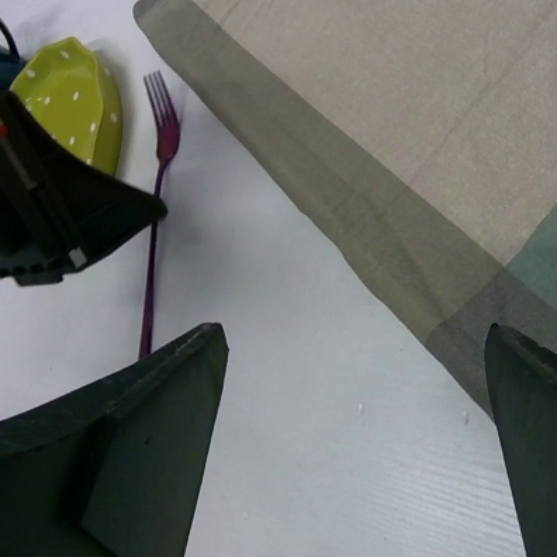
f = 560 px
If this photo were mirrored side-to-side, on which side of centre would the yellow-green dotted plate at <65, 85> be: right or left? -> right
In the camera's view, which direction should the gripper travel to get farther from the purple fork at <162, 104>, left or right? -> right
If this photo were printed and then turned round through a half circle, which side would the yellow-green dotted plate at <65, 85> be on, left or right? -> right
